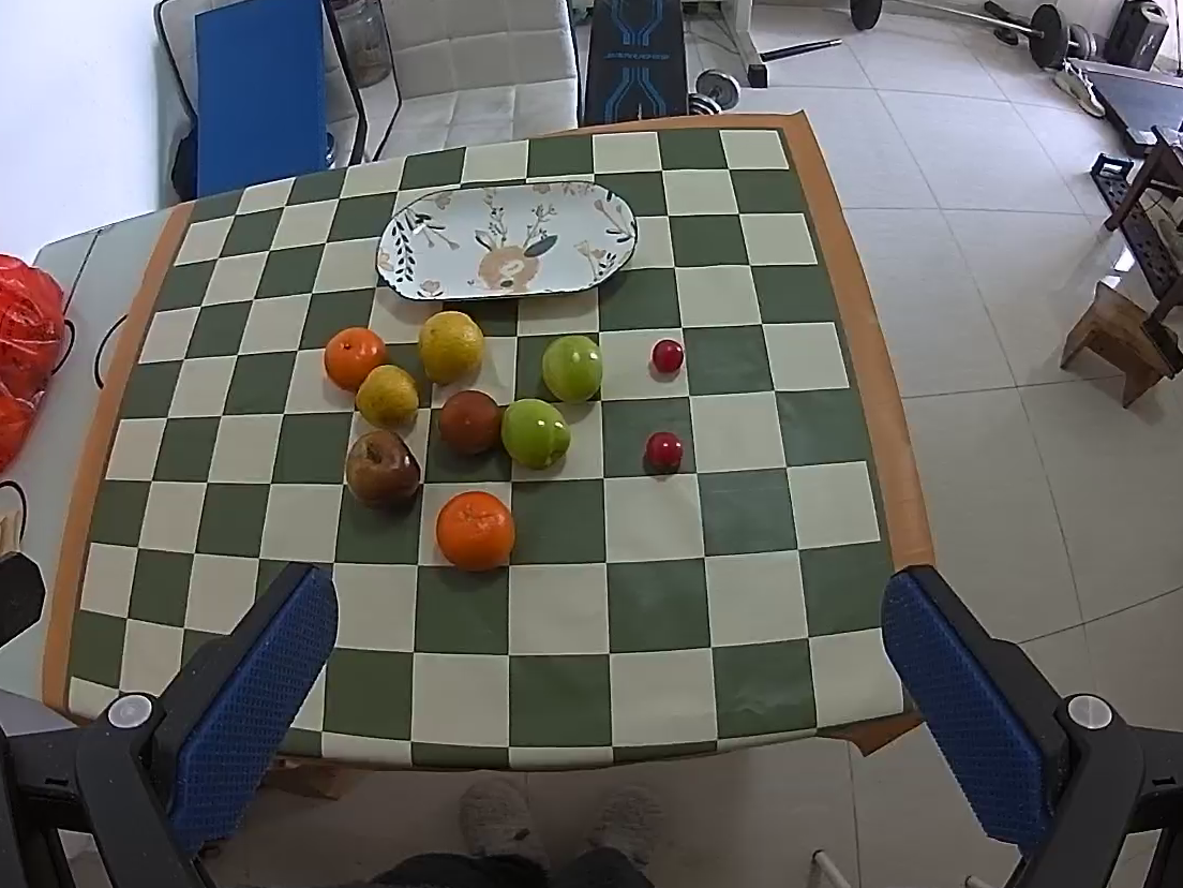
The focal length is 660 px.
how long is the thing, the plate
Roughly 275mm.
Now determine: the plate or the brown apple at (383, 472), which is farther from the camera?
The plate.
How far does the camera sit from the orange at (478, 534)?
Roughly 494mm.
